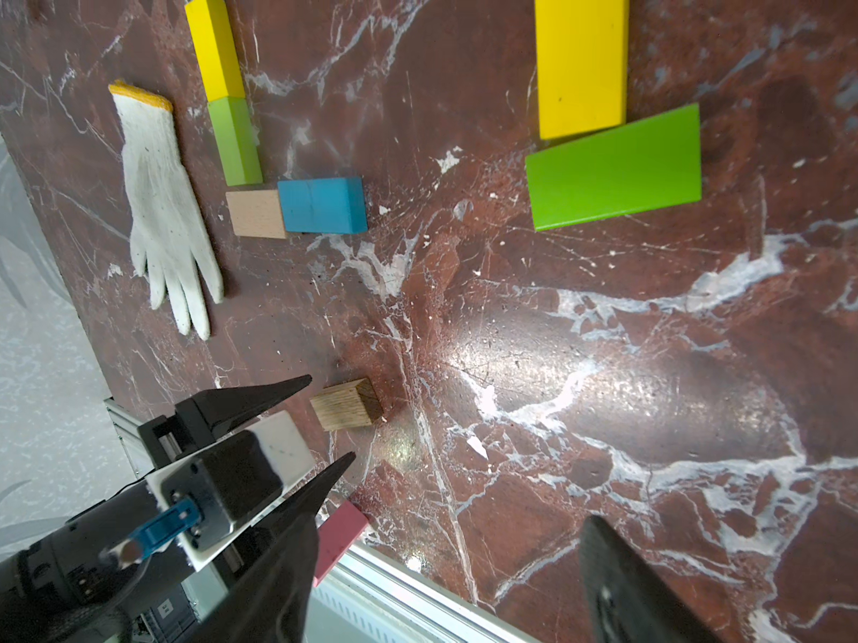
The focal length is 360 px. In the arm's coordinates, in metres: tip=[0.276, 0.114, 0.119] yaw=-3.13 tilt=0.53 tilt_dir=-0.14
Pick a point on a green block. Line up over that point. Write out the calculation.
Green block: pixel (612, 166)
Going straight down, the gripper lands at: (561, 351)
Error right in the image ≈ 0.013 m
Error up in the image ≈ 0.083 m
Image right, in the arm's axes = (cos(yaw), sin(yaw)) = (cos(-3.13), sin(-3.13)) = (-1.000, -0.012)
Image up, in the arm's axes = (-sin(yaw), cos(yaw)) = (0.012, -1.000)
Move = error right * image right + error up * image up = 0.013 * (-1.000, -0.012) + 0.083 * (0.012, -1.000) = (-0.012, -0.083) m
New position = tip + move = (0.276, 0.114) + (-0.012, -0.083) = (0.264, 0.031) m
Length of the move = sqrt((-0.012)^2 + (-0.083)^2) = 0.084 m
Lined up already (within 0.02 m)? 0.084 >= 0.02, so no
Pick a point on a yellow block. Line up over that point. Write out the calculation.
Yellow block: pixel (578, 67)
Going straight down, the gripper lands at: (561, 351)
Error right in the image ≈ -0.003 m
Error up in the image ≈ 0.114 m
Image right, in the arm's axes = (cos(yaw), sin(yaw)) = (cos(-3.13), sin(-3.13)) = (-1.000, -0.012)
Image up, in the arm's axes = (-sin(yaw), cos(yaw)) = (0.012, -1.000)
Move = error right * image right + error up * image up = -0.003 * (-1.000, -0.012) + 0.114 * (0.012, -1.000) = (0.004, -0.114) m
New position = tip + move = (0.276, 0.114) + (0.004, -0.114) = (0.280, 0.000) m
Length of the move = sqrt(0.004^2 + (-0.114)^2) = 0.114 m
Lined up already (within 0.02 m)? 0.114 >= 0.02, so no
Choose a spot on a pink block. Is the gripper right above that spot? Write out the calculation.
Pink block: pixel (340, 529)
Going straight down, the gripper lands at: (561, 351)
Error right in the image ≈ -0.163 m
Error up in the image ≈ -0.193 m
Image right, in the arm's axes = (cos(yaw), sin(yaw)) = (cos(-3.13), sin(-3.13)) = (-1.000, -0.012)
Image up, in the arm's axes = (-sin(yaw), cos(yaw)) = (0.012, -1.000)
Move = error right * image right + error up * image up = -0.163 * (-1.000, -0.012) + (-0.193) * (0.012, -1.000) = (0.161, 0.195) m
New position = tip + move = (0.276, 0.114) + (0.161, 0.195) = (0.437, 0.309) m
Length of the move = sqrt(0.161^2 + 0.195^2) = 0.253 m
Lined up (within 0.02 m)? 0.253 >= 0.02, so no
